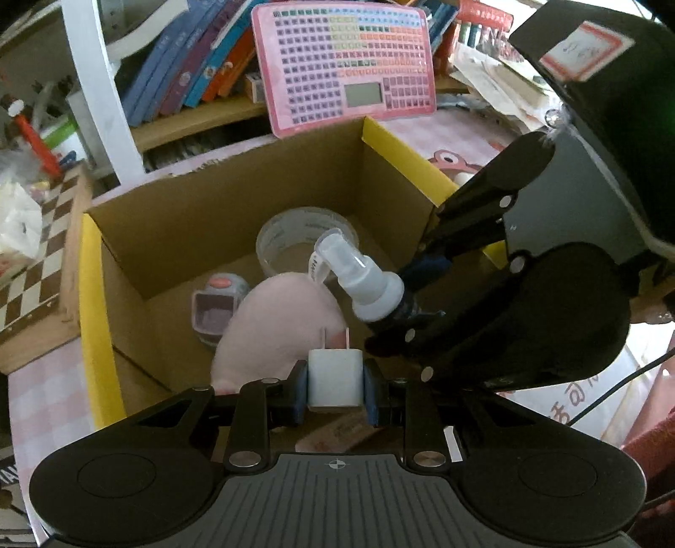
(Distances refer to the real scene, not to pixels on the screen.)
the spot at (448, 226) ↔ the spot at (268, 84) distance - 14.1 inches
depth reading for the spot at (268, 84) - 14.3 inches
dist the spot at (306, 212) to the spot at (421, 432) - 9.1 inches
measured depth of the spot at (306, 212) - 10.7 inches
deeper of the spot at (421, 432) and the spot at (273, 202) - the spot at (273, 202)
lens-to-spot at (521, 508) distance - 1.6 inches
further back: the spot at (348, 99) or the spot at (448, 226) - the spot at (348, 99)
